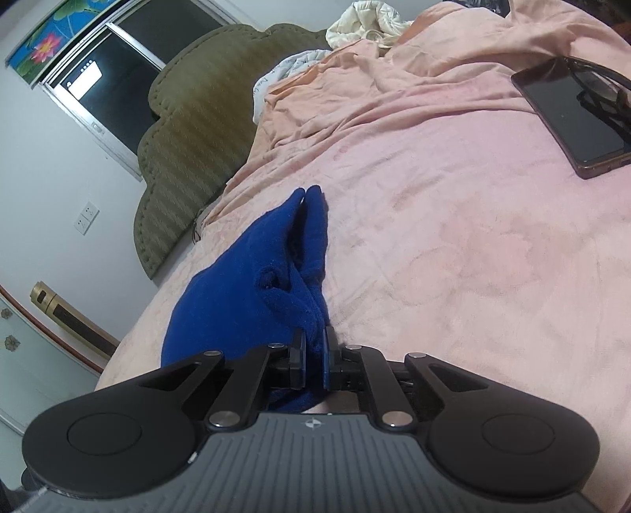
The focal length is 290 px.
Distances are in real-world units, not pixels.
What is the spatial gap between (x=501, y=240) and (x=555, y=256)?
3.3cm

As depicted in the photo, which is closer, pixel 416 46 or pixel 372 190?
pixel 372 190

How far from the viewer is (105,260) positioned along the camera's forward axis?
1.36 metres

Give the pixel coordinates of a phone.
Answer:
[568, 115]

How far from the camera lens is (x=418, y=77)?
0.33 m

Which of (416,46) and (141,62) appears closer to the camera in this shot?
(416,46)

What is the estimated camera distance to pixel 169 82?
4.163ft

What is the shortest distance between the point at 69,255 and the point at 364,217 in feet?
5.72

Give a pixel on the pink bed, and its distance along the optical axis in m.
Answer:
(454, 257), 0.150 m

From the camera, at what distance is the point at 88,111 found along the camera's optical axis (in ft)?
3.83

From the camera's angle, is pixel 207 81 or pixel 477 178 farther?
pixel 207 81

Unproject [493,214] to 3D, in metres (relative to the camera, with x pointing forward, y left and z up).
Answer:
(0.144, -0.105, 0.029)

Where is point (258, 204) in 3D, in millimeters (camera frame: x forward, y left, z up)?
(508, 94, 105)

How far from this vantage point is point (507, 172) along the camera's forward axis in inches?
6.01

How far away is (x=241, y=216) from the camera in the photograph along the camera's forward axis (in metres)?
0.56

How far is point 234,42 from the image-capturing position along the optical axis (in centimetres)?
135.2

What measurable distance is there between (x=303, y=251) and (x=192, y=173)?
144.1cm

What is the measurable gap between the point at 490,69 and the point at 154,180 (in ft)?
5.14

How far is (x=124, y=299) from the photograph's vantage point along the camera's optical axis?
1.44m
